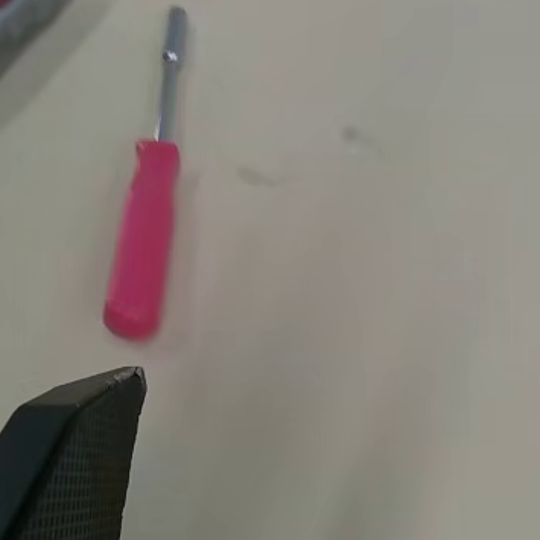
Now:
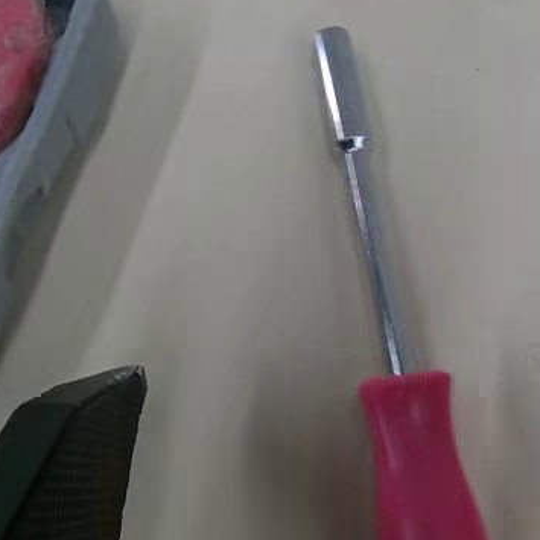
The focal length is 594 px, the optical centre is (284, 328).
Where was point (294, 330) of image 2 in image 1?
[120, 133]
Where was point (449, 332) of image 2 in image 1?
[194, 148]
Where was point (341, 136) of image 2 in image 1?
[164, 52]
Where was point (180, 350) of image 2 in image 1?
[60, 129]
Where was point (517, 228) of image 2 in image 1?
[243, 116]
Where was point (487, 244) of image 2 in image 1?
[226, 118]
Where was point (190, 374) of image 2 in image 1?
[62, 140]
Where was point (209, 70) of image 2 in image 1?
[115, 12]
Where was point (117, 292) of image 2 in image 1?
[36, 97]
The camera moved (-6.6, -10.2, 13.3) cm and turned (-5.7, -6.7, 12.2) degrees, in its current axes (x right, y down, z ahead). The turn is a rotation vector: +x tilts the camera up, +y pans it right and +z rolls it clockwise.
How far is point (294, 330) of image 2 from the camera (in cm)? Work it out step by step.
Match in image 1: (120, 133)
Lens distortion: small
Corrected for the turn = (120, 133) rotated by (5.7, 6.7, -12.2) degrees = (144, 105)
Parallax in y = 105 - 330 = -225 px
Pixels from centre = 105 - 328 = -223 px
Depth = (focal length * move down - pixels from centre * move ahead) / parallax = (594 * (-10.2) - (-223) * 13.3) / (-225) = (-6058.8 - (-2965.9)) / (-225) = -3092.9 / (-225) = 13.7 cm
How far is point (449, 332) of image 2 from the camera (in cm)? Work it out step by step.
Match in image 1: (194, 148)
Lens distortion: small
Corrected for the turn = (194, 148) rotated by (5.7, 6.7, -12.2) degrees = (219, 101)
Parallax in y = 101 - 332 = -231 px
Pixels from centre = 101 - 328 = -227 px
Depth = (focal length * move down - pixels from centre * move ahead) / parallax = (594 * (-10.2) - (-227) * 13.3) / (-231) = (-6058.8 - (-3019.1)) / (-231) = -3039.7 / (-231) = 13.2 cm
